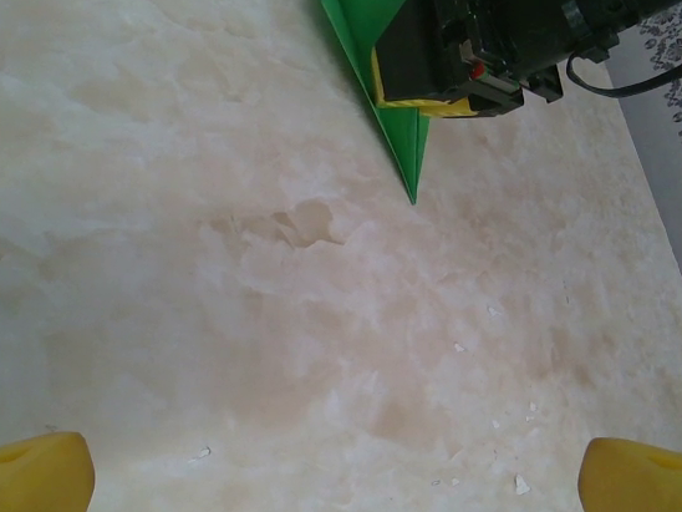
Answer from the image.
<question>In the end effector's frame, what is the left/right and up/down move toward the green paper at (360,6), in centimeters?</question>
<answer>1.6 centimeters to the right, 9.4 centimeters up</answer>
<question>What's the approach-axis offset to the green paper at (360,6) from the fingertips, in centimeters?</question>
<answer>29.7 centimeters</answer>
